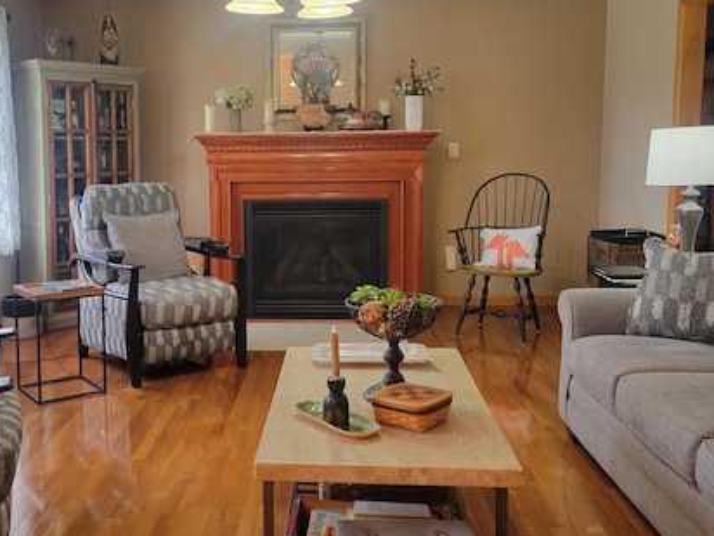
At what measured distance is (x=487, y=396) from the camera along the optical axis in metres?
3.93

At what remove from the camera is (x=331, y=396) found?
211 cm

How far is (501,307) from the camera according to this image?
6023mm

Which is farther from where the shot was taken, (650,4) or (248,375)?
(650,4)

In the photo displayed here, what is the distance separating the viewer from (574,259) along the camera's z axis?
609 cm

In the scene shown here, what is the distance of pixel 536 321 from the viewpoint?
5268mm

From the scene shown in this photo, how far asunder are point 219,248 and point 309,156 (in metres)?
1.09

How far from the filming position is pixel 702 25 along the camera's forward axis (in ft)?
15.0

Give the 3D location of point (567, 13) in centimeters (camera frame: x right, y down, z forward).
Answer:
(154, -188, 578)

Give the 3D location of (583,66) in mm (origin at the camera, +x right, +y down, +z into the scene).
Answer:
(1666, -1496, 5862)

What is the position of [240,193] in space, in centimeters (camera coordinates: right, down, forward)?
(-83, -53, 541)

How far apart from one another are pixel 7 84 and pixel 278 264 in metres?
2.21

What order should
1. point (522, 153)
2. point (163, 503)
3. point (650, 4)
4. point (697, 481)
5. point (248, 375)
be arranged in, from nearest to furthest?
point (697, 481)
point (163, 503)
point (248, 375)
point (650, 4)
point (522, 153)

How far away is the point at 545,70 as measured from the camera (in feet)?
19.2

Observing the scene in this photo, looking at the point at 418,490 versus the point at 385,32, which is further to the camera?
the point at 385,32

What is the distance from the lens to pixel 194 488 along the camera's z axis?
279cm

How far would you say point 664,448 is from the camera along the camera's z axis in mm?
2381

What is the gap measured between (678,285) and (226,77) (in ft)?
12.4

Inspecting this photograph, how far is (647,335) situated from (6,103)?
4.02 m

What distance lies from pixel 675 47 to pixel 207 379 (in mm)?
3327

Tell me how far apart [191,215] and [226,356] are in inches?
67.1

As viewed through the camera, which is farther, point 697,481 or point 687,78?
point 687,78

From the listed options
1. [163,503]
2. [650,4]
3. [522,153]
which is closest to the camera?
[163,503]
